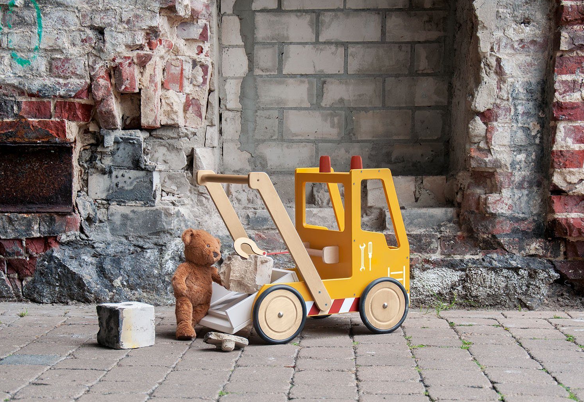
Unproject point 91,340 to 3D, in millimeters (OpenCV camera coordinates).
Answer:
(-1003, 696, 3123)

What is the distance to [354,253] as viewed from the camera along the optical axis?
3.20 m

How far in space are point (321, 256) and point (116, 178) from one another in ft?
5.05

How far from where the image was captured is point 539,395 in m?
2.33

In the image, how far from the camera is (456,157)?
4.46 m

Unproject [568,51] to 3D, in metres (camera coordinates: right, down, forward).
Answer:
(1.69, -0.91, 3.82)

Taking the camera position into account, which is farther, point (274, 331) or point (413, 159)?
point (413, 159)

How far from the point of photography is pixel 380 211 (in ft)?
14.2

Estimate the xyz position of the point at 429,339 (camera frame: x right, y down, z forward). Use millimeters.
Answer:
(691, 699, 3150)

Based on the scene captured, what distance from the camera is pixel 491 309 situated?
4.01m

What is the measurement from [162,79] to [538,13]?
244cm

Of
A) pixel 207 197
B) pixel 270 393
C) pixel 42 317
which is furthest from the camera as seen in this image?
pixel 207 197

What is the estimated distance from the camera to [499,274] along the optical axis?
400cm

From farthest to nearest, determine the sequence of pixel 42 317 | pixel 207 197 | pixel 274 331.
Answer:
pixel 207 197, pixel 42 317, pixel 274 331

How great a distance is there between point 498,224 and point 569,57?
1.11m

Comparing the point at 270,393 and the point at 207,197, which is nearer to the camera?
the point at 270,393

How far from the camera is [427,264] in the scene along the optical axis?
4.08 meters

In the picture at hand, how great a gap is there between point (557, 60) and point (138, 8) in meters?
2.59

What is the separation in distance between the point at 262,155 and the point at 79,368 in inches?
94.1

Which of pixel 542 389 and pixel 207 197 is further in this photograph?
pixel 207 197

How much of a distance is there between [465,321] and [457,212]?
3.02 ft

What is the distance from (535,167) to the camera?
400 centimetres

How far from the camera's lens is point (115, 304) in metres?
3.06
